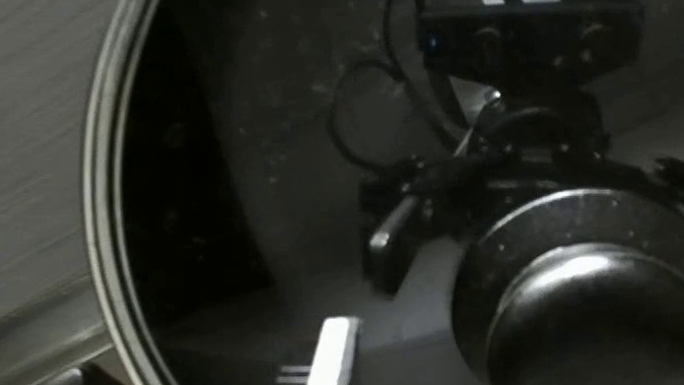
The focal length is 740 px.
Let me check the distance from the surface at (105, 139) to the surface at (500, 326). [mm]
Estimated: 110 mm.

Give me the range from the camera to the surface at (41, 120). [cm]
About 30.9 cm.

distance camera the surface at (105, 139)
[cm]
The depth is 19.4 cm.

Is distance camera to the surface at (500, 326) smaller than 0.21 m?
Yes.

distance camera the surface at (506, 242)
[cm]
Roughly 15.3 cm from the viewpoint.

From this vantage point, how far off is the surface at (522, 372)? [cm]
14.4 cm or so.

